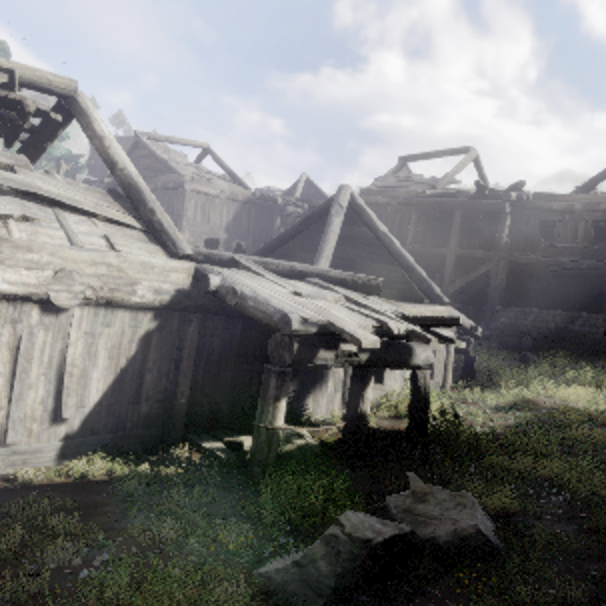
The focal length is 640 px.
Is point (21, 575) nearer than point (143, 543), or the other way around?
point (21, 575)

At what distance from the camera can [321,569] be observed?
6.33 metres

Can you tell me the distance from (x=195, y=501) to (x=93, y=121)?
822 cm

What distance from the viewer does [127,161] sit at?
12.6 m

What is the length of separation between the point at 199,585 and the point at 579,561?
469 cm

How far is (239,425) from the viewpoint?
12415 millimetres

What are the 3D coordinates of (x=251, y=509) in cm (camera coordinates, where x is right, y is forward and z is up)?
(-65, 844, -274)

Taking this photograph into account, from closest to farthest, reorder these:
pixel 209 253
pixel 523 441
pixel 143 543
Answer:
pixel 143 543, pixel 523 441, pixel 209 253

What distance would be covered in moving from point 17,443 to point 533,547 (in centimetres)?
710

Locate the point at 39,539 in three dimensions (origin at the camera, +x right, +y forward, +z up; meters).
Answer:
(-2.79, 7.00, -2.54)

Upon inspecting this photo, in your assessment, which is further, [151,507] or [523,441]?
[523,441]

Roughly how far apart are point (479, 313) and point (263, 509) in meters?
22.4

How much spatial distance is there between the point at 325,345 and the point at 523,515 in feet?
13.3

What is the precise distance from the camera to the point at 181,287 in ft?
36.1

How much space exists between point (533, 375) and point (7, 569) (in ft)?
53.0

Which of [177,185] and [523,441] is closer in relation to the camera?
[523,441]

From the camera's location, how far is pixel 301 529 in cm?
805

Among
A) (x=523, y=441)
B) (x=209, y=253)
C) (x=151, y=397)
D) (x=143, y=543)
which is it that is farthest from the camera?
(x=209, y=253)

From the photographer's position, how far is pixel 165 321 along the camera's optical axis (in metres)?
11.0

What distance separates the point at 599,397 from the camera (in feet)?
59.5

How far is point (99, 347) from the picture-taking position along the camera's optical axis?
10.1 metres

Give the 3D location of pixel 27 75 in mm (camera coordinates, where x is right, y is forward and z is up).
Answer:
(-5217, 12997, 4331)

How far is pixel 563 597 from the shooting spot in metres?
6.27
